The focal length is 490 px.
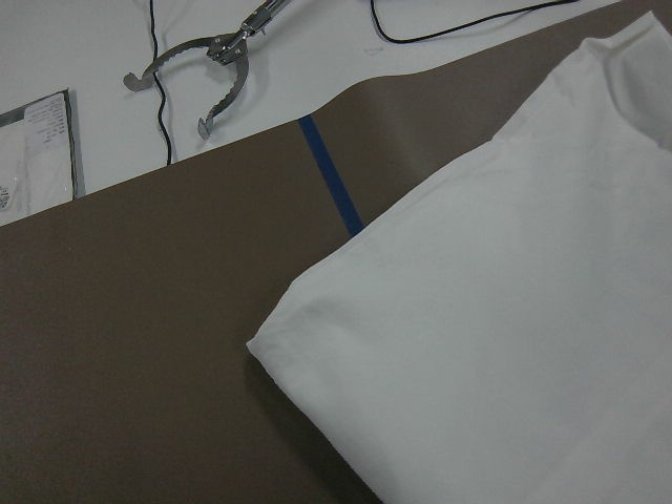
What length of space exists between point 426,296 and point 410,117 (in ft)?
0.464

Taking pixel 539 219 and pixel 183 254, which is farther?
pixel 183 254

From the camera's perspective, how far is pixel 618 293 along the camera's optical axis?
255 mm

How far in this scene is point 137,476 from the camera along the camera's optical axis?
9.69 inches

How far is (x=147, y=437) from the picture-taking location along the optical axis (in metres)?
0.256

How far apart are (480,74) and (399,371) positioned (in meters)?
0.231

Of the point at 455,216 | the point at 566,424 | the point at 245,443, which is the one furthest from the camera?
the point at 455,216

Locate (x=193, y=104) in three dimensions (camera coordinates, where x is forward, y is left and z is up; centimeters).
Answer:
(53.9, 15.7, 16.6)

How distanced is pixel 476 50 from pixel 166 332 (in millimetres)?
434

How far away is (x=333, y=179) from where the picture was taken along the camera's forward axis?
1.062 ft

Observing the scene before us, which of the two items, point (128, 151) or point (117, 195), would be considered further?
point (128, 151)

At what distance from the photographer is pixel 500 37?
52.9 cm

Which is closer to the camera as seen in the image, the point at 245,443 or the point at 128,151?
the point at 245,443

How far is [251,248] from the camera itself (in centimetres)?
30.6

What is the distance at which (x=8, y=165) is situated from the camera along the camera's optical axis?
53.1cm

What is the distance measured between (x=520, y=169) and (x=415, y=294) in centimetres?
11.3

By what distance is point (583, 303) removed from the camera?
0.839 ft

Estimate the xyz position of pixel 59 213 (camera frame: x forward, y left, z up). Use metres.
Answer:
(0.346, 0.196, 0.029)

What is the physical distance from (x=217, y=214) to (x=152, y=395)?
120 mm

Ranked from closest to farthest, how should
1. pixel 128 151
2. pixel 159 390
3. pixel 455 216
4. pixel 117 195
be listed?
pixel 159 390 < pixel 455 216 < pixel 117 195 < pixel 128 151

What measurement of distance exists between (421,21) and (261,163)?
333mm

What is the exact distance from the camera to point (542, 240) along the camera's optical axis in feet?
0.913

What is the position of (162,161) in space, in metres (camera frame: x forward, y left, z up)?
(0.502, 0.179, 0.096)
